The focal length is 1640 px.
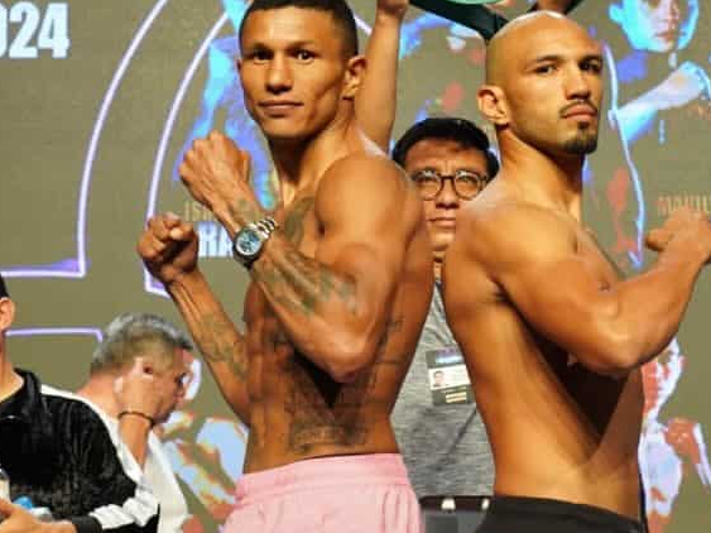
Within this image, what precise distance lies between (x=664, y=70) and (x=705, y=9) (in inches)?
9.6

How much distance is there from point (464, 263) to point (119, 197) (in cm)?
292

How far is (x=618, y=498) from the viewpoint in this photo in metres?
2.56

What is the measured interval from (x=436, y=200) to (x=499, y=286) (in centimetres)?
110

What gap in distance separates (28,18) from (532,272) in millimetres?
3350

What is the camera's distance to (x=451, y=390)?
346cm

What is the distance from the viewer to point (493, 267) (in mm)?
2604

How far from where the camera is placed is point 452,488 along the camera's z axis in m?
3.44

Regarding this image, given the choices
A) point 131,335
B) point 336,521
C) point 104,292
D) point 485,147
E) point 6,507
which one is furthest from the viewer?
point 104,292

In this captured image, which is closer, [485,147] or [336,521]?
[336,521]

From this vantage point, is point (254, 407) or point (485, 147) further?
point (485, 147)

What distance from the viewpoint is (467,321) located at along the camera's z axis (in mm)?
2656

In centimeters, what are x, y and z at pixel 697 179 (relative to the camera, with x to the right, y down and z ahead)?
(110, -28, 524)

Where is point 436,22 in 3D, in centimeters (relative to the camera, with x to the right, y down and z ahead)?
(27, -80, 538)

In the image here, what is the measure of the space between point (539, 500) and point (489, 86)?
2.40 feet

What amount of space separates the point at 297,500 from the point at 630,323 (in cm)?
58

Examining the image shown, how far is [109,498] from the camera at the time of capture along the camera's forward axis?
134 inches

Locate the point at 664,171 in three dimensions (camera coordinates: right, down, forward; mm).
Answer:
(1000, -308, 5259)

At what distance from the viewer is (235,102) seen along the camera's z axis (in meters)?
5.36

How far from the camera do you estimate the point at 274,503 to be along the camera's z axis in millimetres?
2549

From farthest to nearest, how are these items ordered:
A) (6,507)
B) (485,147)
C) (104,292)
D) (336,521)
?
1. (104,292)
2. (485,147)
3. (6,507)
4. (336,521)

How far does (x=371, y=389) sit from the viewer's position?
260 cm
